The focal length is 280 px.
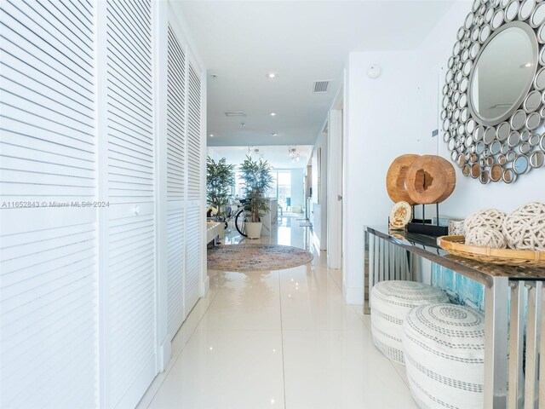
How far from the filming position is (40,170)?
78 centimetres

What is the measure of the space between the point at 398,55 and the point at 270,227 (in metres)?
5.68

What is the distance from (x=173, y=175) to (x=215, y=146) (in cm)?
549

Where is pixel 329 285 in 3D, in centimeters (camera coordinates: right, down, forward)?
(68, 95, 326)

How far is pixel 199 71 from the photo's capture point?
2727 millimetres

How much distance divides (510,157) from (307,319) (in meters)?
1.78

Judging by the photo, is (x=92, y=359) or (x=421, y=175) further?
(x=421, y=175)

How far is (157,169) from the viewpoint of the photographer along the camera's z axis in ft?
5.22

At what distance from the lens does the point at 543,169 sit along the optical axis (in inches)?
49.9

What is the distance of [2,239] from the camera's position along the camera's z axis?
669 mm

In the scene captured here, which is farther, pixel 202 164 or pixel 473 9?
pixel 202 164

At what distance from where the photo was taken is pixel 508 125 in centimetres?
142

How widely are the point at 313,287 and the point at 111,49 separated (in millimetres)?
2820

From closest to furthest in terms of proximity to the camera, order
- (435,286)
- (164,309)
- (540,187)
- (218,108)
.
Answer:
(540,187), (164,309), (435,286), (218,108)

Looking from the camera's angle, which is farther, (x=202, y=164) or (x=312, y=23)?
(x=202, y=164)

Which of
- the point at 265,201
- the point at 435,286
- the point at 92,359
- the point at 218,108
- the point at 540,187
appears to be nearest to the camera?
the point at 92,359

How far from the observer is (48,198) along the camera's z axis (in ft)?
2.65

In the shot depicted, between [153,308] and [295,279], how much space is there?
86.7 inches

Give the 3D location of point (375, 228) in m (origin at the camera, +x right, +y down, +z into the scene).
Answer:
(0.82, 0.19, 2.22)

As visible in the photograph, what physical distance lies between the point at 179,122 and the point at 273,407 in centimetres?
194

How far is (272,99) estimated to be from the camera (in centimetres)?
386

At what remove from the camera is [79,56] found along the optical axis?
94 cm

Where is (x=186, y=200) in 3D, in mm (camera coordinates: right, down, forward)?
(-721, -32, 2328)
